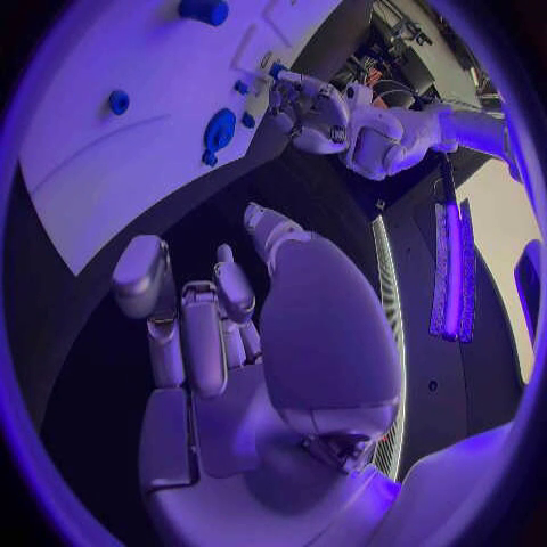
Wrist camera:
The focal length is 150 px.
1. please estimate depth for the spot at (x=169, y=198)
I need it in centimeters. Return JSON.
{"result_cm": 21.2}
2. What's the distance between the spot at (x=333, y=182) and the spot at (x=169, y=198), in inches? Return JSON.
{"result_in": 86.4}
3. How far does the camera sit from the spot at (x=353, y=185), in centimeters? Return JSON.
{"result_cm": 213.5}
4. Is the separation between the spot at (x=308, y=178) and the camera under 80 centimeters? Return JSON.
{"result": false}
